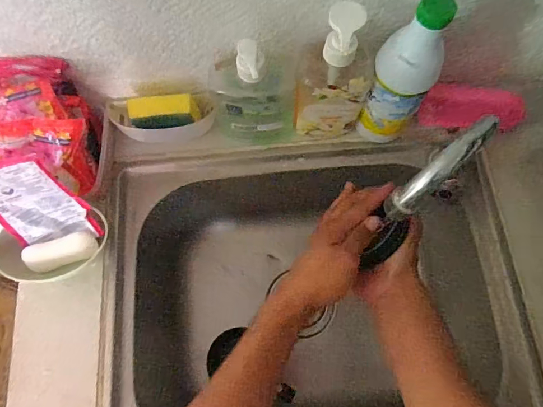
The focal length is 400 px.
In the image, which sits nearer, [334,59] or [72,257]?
[334,59]

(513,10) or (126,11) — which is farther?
(513,10)

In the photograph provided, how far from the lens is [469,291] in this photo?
51.0cm

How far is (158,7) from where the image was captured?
1.231 feet

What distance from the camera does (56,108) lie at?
44.3 cm

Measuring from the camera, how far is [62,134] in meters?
0.389

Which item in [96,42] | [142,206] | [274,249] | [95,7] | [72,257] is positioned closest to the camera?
[95,7]

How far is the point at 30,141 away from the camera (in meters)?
0.383

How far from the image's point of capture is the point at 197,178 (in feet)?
1.749

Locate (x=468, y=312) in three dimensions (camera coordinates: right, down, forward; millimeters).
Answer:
(252, 138, 507)

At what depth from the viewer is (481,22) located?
1.434ft

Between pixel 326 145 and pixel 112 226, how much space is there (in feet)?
0.980

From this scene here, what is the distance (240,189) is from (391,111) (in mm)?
316

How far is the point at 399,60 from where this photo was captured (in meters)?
0.384

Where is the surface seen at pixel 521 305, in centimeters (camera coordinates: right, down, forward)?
(29.4, 12.0, 46.7)

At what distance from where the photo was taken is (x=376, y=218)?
420 mm

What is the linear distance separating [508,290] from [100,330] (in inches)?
19.14

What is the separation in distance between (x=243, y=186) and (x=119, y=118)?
241 millimetres

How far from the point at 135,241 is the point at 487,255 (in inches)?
17.58

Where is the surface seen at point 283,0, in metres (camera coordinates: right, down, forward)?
(0.012, -0.198, 0.381)

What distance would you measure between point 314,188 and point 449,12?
0.407 m

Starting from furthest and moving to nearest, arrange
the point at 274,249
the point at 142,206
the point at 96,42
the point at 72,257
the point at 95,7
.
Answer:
the point at 274,249 → the point at 142,206 → the point at 72,257 → the point at 96,42 → the point at 95,7

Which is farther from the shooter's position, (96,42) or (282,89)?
(282,89)
